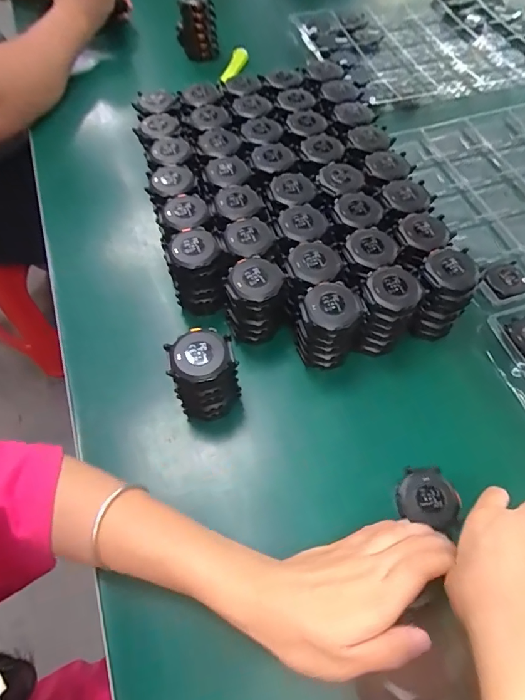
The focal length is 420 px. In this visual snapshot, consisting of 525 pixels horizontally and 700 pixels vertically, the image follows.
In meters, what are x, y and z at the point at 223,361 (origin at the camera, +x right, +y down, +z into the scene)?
(-0.031, 0.009, 0.331)

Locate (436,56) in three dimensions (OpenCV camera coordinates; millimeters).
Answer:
(288, -486, 703)

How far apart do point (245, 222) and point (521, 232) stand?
35.7cm

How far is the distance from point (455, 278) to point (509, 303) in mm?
108

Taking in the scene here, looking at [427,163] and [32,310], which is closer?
[427,163]

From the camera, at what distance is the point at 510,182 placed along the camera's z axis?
1.828ft

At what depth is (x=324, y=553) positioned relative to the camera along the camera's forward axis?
0.314 m

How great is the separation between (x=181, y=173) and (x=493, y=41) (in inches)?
25.59

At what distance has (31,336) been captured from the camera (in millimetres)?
1138

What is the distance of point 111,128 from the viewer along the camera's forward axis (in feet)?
2.371

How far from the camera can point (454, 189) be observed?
53.9cm

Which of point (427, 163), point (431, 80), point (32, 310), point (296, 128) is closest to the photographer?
point (296, 128)

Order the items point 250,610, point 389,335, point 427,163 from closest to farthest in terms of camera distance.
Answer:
point 250,610
point 389,335
point 427,163

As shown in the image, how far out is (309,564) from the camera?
0.982 feet

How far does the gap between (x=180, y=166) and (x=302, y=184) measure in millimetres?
135

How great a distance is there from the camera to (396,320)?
0.375 metres

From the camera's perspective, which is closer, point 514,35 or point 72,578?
point 72,578

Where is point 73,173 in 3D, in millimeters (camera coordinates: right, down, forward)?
(-372, -346, 829)

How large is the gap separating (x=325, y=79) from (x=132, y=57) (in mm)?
407

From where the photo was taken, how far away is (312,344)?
1.280 feet

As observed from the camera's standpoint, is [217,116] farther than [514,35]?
No

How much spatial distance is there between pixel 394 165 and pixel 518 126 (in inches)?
12.98

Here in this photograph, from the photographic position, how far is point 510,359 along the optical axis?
1.362 ft
